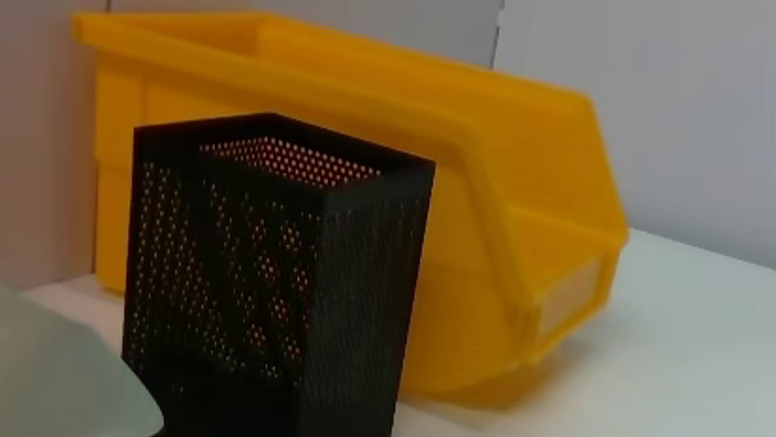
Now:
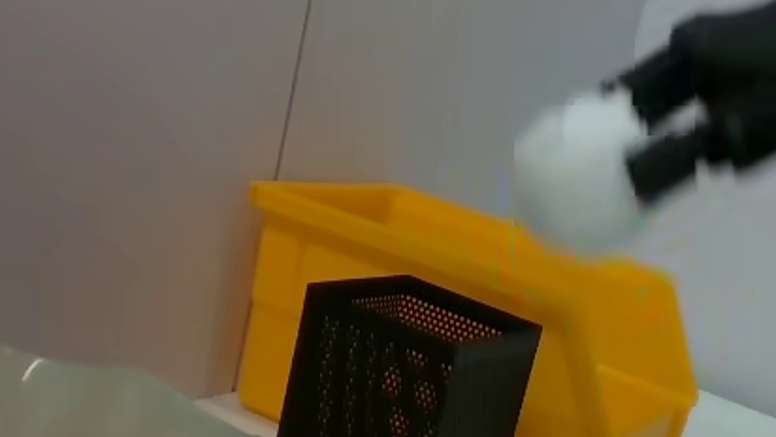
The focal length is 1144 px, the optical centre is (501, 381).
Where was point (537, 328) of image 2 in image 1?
[429, 165]
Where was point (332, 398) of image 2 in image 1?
[182, 268]
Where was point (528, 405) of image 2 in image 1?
[430, 260]
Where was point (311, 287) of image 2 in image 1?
[139, 132]
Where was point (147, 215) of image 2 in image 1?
out of view
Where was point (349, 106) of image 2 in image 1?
out of view
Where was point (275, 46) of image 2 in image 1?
out of view
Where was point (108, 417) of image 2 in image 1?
out of view
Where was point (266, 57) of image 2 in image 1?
out of view
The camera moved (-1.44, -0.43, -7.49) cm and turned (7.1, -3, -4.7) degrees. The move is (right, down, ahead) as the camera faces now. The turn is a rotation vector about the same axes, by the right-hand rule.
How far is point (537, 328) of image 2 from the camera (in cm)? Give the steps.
In image 1: (429, 165)
Lens distortion: small
Without the rotation = (429, 165) rotated by (-7.1, 3, 4.7) degrees = (502, 307)
Shift in x = 502 − 537 = -35 px
Pixels from centre = 502 − 501 = 1 px
Depth = (focal length × move right − pixels from centre × move ahead) ÷ shift = (1144 × (-1.44) − 1 × (-7.49)) ÷ (-35) = (-1647.36 − (-7.49)) ÷ (-35) = -1639.87 ÷ (-35) = 46.9 cm
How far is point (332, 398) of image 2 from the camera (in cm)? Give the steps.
In image 1: (182, 268)
Lens distortion: small
Without the rotation = (182, 268) rotated by (-7.1, 3, 4.7) degrees = (252, 388)
Shift in x = 252 − 332 = -80 px
Pixels from centre = 252 − 501 = -249 px
Depth = (focal length × move right − pixels from centre × move ahead) ÷ shift = (1144 × (-1.44) − (-249) × (-7.49)) ÷ (-80) = (-1647.36 − 1865.01) ÷ (-80) = -3512.37 ÷ (-80) = 43.9 cm
